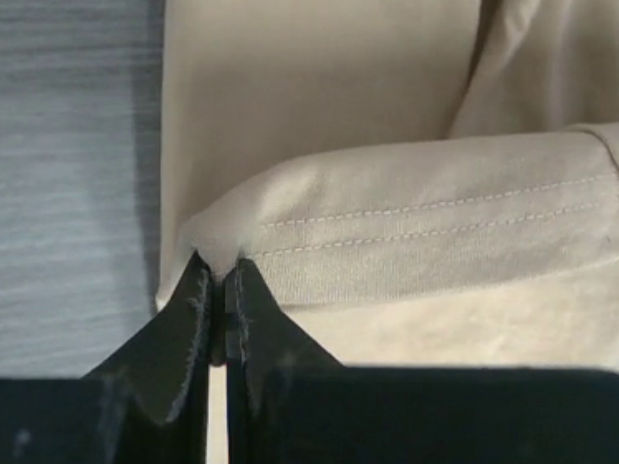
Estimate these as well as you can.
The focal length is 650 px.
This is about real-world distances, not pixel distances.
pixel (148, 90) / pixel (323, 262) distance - 8 centimetres.
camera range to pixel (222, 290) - 12 centimetres.
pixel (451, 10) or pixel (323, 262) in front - Pixel (323, 262).
